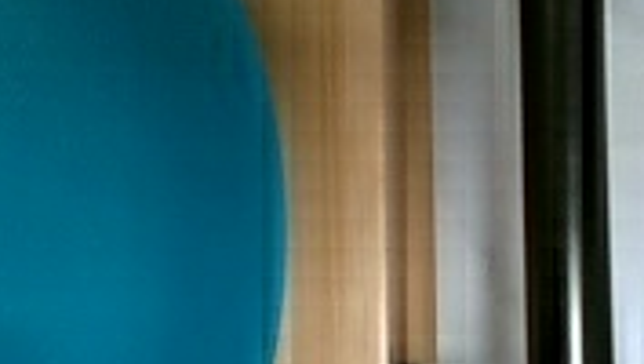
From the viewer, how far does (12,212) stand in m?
0.250

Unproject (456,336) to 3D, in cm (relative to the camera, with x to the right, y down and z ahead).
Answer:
(4.3, 5.0, 35.9)

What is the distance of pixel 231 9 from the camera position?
22.4 centimetres

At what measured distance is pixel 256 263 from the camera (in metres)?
0.222

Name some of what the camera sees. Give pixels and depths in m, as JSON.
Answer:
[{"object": "black bar handle", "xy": [569, 172], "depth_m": 0.272}]

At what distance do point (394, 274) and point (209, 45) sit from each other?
0.066 meters

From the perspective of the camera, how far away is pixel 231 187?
0.746 feet

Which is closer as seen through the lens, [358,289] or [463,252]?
[358,289]

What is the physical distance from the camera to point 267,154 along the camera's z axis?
0.726 ft

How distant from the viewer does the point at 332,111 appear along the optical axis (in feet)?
0.797

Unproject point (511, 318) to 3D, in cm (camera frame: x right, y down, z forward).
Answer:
(6.0, 4.4, 35.7)

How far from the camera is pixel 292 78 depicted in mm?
245

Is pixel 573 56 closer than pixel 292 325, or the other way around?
pixel 292 325

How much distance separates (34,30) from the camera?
0.251 m

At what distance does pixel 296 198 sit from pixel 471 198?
131 mm

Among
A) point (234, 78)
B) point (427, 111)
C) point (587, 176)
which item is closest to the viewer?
point (234, 78)

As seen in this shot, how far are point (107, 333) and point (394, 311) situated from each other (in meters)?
0.063

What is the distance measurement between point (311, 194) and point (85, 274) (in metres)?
0.052
